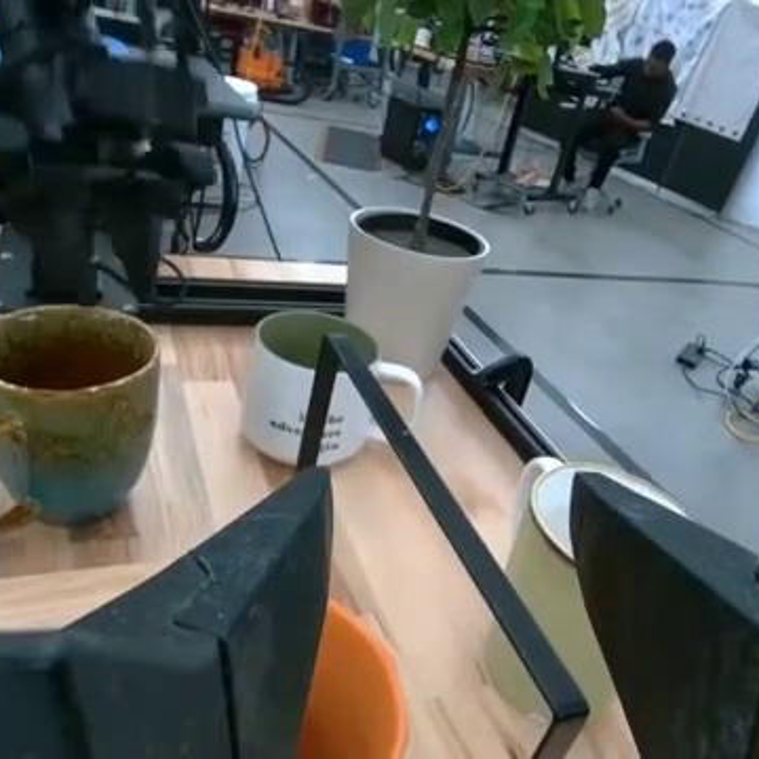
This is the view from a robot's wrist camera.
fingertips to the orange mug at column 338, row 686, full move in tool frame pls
left 3.0 cm, then down 12.5 cm, then forward 8.7 cm
